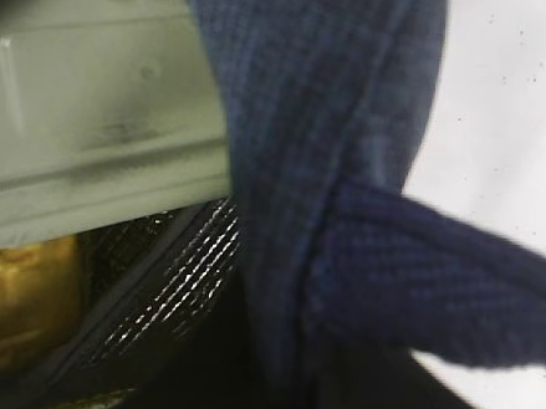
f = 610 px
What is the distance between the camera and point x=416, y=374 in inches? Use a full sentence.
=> Point x=416, y=374 has a depth from the camera of 3.0in.
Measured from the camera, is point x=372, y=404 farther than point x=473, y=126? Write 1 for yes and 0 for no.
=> 0
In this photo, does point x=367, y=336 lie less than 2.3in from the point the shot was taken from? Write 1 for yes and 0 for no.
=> 0
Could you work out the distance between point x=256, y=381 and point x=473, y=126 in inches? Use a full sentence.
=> Going straight from point x=256, y=381 to point x=473, y=126 covers 8.6in.
